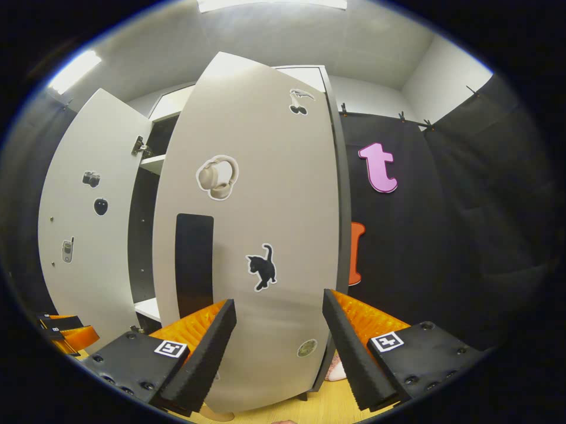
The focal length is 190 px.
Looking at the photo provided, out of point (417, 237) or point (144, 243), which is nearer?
point (144, 243)

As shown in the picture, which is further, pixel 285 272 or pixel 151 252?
pixel 151 252

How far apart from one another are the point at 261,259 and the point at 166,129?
576 millimetres

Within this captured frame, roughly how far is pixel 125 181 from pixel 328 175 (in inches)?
19.39

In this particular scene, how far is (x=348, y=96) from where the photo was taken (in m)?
1.30

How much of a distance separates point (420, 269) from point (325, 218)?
0.76 meters

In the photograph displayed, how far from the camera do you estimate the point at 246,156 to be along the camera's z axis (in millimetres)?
223

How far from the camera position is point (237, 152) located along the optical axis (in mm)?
217

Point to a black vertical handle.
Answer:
[193, 265]

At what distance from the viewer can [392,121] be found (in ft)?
2.82

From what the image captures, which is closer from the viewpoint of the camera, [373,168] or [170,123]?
[170,123]

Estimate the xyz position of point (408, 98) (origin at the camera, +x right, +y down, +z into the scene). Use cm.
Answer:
(137.4, -138.5, 132.3)

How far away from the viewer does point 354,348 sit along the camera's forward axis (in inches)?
2.54

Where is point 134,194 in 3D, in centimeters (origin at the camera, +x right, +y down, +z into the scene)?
(-41.4, -6.1, 40.5)

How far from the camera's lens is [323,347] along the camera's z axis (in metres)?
0.25

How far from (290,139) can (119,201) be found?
44.6cm

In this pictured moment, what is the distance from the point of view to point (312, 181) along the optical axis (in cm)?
27.4

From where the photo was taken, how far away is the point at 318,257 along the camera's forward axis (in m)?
0.26
